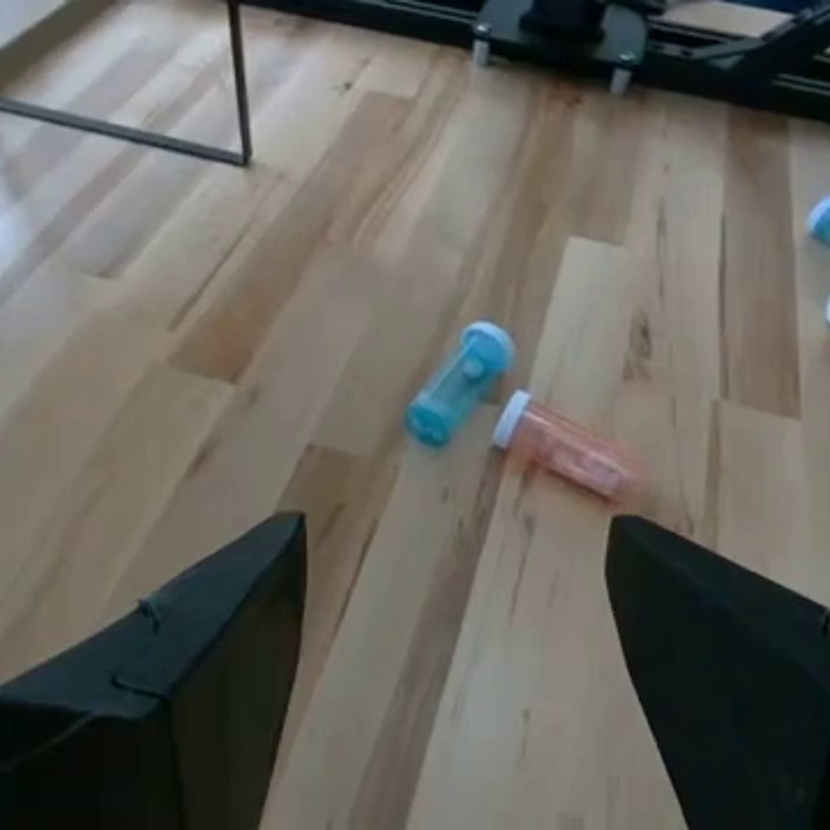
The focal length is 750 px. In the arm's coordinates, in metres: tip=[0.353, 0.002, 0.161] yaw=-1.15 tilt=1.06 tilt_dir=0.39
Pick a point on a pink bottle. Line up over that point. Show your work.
Pink bottle: pixel (533, 434)
Where the gripper would land: (405, 827)
Error right in the picture ≈ 0.055 m
Error up in the picture ≈ 0.152 m
Picture right, in the arm's axes = (cos(yaw), sin(yaw)) = (cos(-1.15), sin(-1.15)) = (0.408, -0.913)
Picture up, in the arm's axes = (-sin(yaw), cos(yaw)) = (0.913, 0.408)
Move = error right * picture right + error up * picture up = 0.055 * (0.408, -0.913) + 0.152 * (0.913, 0.408) = (0.161, 0.012) m
Target = tip + move = (0.353, 0.002) + (0.161, 0.012) = (0.514, 0.014) m
Distance to move = sqrt(0.161^2 + 0.012^2) = 0.161 m
Already lined up (within 0.02 m)? 0.161 >= 0.02, so no
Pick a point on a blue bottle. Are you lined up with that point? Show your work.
Blue bottle: pixel (478, 360)
Where the gripper would land: (405, 827)
Error right in the picture ≈ 0.033 m
Error up in the picture ≈ 0.194 m
Picture right, in the arm's axes = (cos(yaw), sin(yaw)) = (cos(-1.15), sin(-1.15)) = (0.408, -0.913)
Picture up, in the arm's axes = (-sin(yaw), cos(yaw)) = (0.913, 0.408)
Move = error right * picture right + error up * picture up = 0.033 * (0.408, -0.913) + 0.194 * (0.913, 0.408) = (0.191, 0.049) m
Target = tip + move = (0.353, 0.002) + (0.191, 0.049) = (0.544, 0.051) m
Distance to move = sqrt(0.191^2 + 0.049^2) = 0.197 m
Lined up (within 0.02 m)? 0.197 >= 0.02, so no
